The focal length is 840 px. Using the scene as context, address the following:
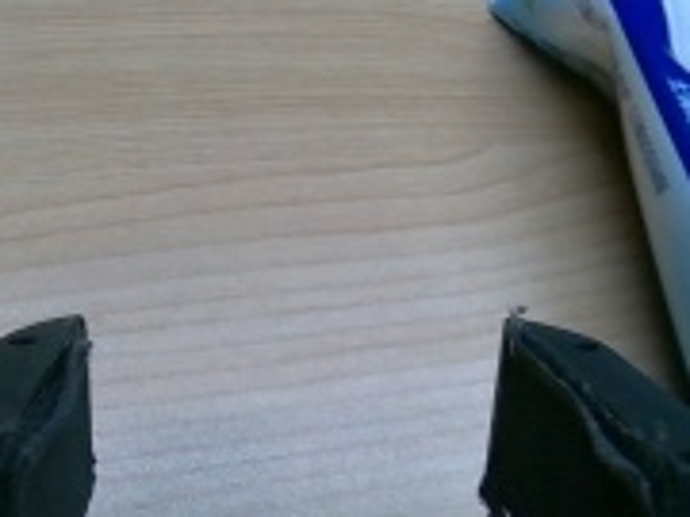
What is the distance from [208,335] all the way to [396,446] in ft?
0.139

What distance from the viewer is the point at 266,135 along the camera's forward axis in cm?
20.3

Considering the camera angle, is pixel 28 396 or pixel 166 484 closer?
pixel 28 396

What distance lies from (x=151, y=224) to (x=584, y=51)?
11.3cm

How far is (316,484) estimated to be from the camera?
5.87 inches

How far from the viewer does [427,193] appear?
200mm

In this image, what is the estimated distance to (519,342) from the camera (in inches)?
3.89

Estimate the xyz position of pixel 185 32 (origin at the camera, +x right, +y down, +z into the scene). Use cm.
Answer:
(-4.2, -5.9, 22.2)

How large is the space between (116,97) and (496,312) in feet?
0.338

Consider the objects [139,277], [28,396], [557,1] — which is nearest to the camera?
[28,396]

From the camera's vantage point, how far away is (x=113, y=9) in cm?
22.3

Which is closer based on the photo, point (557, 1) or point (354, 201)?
point (354, 201)

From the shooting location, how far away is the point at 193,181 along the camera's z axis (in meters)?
0.190

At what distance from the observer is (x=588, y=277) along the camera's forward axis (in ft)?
0.631

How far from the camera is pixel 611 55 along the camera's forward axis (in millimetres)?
206

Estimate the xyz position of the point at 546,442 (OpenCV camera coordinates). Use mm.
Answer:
(21, 20, 92)

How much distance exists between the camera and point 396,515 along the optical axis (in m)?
0.148

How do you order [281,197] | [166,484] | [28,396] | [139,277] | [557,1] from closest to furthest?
[28,396] → [166,484] → [139,277] → [281,197] → [557,1]

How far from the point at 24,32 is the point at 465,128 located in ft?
0.377

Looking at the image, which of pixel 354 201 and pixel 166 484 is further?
pixel 354 201

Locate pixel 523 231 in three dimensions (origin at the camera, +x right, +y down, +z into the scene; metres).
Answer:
(0.039, -0.006, 0.198)

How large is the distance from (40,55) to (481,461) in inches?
5.68
